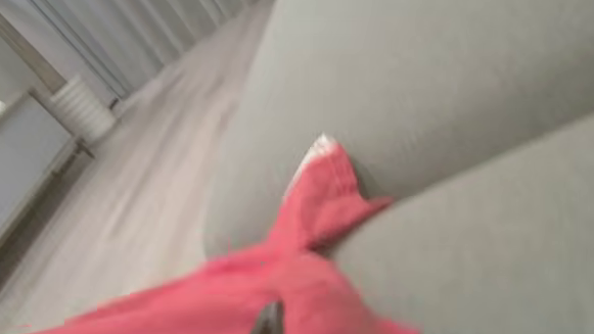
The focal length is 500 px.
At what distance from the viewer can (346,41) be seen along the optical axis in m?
0.583

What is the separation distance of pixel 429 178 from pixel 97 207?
2078 millimetres

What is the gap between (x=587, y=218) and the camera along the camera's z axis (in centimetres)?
19.7

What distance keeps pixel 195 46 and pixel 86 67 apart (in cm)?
85.5

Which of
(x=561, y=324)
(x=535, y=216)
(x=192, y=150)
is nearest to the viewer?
(x=561, y=324)

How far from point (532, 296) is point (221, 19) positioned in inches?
148.96

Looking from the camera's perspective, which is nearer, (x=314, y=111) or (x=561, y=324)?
(x=561, y=324)

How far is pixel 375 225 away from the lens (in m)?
0.283

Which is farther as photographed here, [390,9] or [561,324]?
[390,9]

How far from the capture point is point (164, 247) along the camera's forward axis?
1455 millimetres

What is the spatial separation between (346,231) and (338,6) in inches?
18.32

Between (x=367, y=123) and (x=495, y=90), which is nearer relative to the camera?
(x=495, y=90)

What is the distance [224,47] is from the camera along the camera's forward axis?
306.5 centimetres

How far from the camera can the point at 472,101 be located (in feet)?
1.310

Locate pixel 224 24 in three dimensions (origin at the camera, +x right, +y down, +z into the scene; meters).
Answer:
(-0.497, -0.955, 3.723)

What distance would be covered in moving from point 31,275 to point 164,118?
3.354ft

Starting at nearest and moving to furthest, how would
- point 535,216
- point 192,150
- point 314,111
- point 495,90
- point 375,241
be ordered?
1. point 535,216
2. point 375,241
3. point 495,90
4. point 314,111
5. point 192,150

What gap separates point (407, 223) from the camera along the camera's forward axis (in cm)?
26.4

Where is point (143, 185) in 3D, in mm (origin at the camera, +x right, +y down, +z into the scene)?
(-618, 76, 2058)

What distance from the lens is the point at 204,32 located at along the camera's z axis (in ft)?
12.518

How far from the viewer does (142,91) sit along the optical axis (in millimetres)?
3819

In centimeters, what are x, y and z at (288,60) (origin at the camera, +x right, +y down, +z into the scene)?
(-1.0, -13.0, 67.6)

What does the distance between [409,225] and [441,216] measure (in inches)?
0.69
